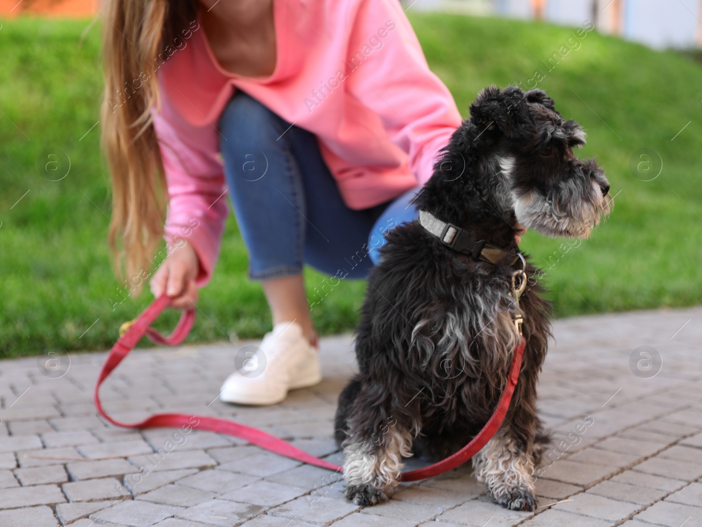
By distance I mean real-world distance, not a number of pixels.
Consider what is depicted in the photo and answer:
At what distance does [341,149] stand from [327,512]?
1.81 metres

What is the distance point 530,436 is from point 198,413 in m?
1.63

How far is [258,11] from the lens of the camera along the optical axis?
11.3ft

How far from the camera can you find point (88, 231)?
6789 millimetres

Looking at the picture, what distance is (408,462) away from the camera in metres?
2.79

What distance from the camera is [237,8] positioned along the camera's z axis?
338cm

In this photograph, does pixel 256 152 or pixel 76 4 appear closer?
pixel 256 152

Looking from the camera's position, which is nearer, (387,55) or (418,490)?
(418,490)

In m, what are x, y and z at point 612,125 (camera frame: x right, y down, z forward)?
(4.01, -2.11, 11.17)

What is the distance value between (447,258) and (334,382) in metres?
1.75

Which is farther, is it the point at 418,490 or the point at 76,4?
the point at 76,4

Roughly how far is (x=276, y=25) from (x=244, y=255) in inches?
133

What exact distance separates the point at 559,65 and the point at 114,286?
928 centimetres

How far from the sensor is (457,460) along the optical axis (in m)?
2.37

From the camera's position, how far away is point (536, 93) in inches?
92.7

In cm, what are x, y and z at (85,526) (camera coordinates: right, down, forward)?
(-80, 79, 219)

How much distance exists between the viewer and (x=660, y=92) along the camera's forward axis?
12275 mm

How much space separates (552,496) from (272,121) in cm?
212

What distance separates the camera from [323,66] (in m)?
3.37

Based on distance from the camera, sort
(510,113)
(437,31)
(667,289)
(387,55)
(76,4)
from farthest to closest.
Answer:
(76,4), (437,31), (667,289), (387,55), (510,113)

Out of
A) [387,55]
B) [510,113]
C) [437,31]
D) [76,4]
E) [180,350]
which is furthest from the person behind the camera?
[76,4]

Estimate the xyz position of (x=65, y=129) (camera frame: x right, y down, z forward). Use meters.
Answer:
(-3.13, -1.47, 7.99)

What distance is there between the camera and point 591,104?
37.7 ft
